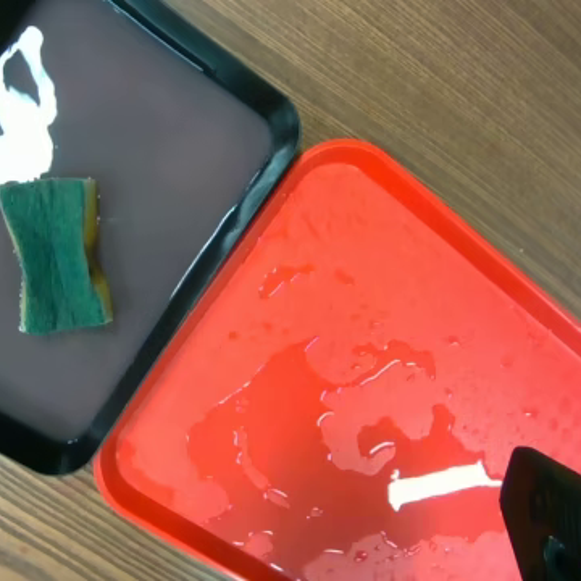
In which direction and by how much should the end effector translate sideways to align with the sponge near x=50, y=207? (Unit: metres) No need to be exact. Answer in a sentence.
In the left-right direction, the sponge near x=50, y=207 is displaced from the claw by 0.11 m to the left.
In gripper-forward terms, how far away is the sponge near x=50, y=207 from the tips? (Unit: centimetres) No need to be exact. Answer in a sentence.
Moving straight along its axis, the tool tip reaches the level of the sponge near x=50, y=207 after 22 cm.
